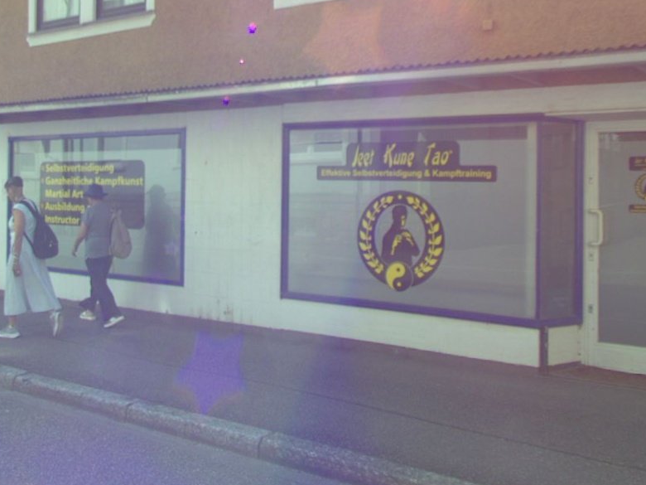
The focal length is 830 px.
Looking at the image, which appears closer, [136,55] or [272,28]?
[272,28]

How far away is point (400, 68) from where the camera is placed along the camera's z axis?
761cm

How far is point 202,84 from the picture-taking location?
347 inches

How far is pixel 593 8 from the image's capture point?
6.80 metres

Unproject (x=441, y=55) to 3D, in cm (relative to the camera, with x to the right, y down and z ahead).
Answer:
(102, -161, 742)

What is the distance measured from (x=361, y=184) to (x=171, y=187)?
94.0 inches

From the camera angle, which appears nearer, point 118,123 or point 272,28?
point 272,28

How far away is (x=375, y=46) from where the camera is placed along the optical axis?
7732 mm

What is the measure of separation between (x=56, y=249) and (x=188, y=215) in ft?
5.12

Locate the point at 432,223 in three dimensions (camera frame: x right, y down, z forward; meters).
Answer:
(0.94, -0.18, 7.64)

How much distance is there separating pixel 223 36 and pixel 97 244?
259 cm

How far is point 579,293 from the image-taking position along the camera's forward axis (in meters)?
7.47

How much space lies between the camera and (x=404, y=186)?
7.67m

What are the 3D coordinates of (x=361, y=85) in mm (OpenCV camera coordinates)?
(319, -1326, 7253)

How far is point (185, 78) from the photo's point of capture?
895 cm

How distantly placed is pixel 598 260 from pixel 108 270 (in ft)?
15.8

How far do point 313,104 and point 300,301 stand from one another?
1.87 meters

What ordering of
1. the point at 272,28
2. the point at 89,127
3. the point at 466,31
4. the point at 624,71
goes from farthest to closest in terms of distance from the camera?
the point at 89,127 > the point at 272,28 > the point at 466,31 > the point at 624,71

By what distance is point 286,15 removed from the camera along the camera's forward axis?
323 inches

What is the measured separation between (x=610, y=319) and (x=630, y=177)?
1149 mm

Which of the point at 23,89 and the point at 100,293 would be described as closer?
the point at 100,293

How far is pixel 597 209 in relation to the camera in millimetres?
7396

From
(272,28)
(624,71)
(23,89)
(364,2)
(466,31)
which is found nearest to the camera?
(624,71)
